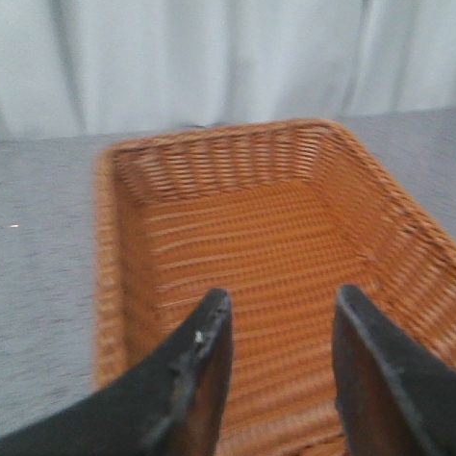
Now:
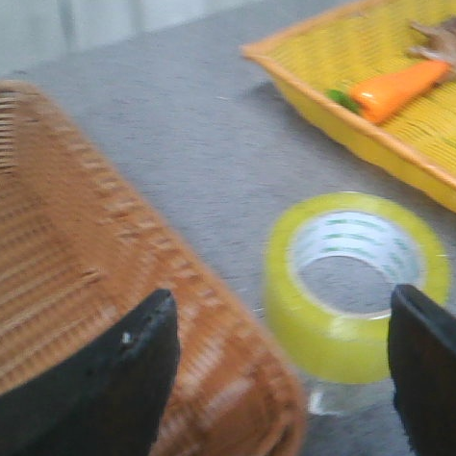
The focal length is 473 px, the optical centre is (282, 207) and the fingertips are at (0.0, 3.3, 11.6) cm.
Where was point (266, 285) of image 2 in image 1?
out of view
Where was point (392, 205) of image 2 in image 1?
out of view
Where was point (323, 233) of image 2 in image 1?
out of view
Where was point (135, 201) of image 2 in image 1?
[415, 208]
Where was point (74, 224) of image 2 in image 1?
[356, 220]
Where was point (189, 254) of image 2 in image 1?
out of view
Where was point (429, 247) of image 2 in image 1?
out of view
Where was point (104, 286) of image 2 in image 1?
[371, 267]
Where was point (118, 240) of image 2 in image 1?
[398, 232]
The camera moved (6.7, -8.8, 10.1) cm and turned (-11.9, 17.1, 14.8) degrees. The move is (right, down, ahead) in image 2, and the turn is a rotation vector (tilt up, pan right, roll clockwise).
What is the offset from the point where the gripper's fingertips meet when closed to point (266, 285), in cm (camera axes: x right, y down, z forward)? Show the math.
In image 1: out of view, so can't triangulate
Depth by eye ≈ 27.9 cm
Right of the camera = (x − centre x) × depth / focal length = (266 − 282) × 27.9 / 473 = -0.9 cm
Down from the camera = (y − centre y) × depth / focal length = (285 − 207) × 27.9 / 473 = 4.6 cm
From the fingertips = (right, down, depth) − fingertips = (-0.9, 4.6, 27.9) − (0.0, 3.3, 11.6) = (-0.9, 1.3, 16.3) cm
Would the fingertips close on that exact spot? no
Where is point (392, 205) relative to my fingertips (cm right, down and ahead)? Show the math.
In image 1: out of view, so can't triangulate
Depth by eye ≈ 31.4 cm
Right of the camera = (x − centre x) × depth / focal length = (392 − 282) × 31.4 / 473 = 7.3 cm
Down from the camera = (y − centre y) × depth / focal length = (205 − 207) × 31.4 / 473 = -0.1 cm
From the fingertips = (right, down, depth) − fingertips = (7.3, -0.1, 31.4) − (0.0, 3.3, 11.6) = (7.3, -3.4, 19.8) cm
Would the fingertips close on that exact spot? no
